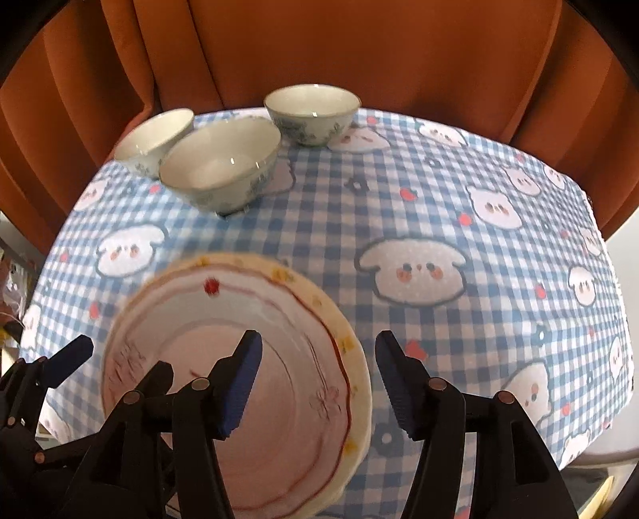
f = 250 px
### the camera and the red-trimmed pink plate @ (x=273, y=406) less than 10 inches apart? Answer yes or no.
Yes.

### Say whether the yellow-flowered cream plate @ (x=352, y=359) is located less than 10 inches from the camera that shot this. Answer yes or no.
Yes.

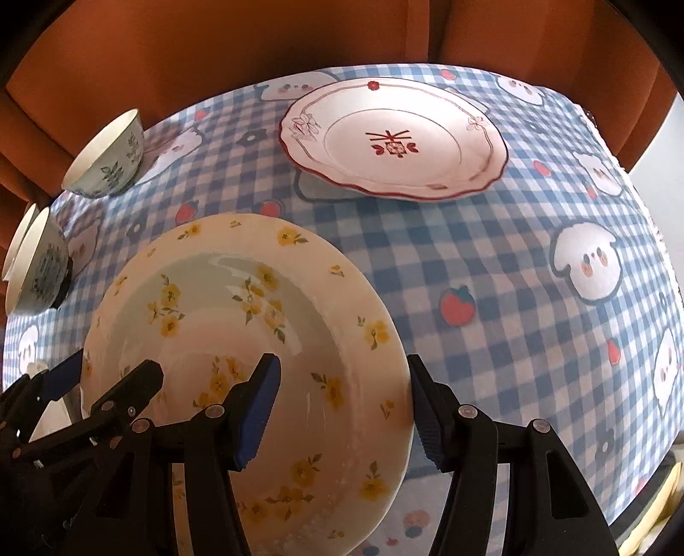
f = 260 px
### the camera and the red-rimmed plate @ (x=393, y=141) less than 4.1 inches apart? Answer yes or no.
No.

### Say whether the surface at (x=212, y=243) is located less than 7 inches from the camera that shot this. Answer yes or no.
Yes.

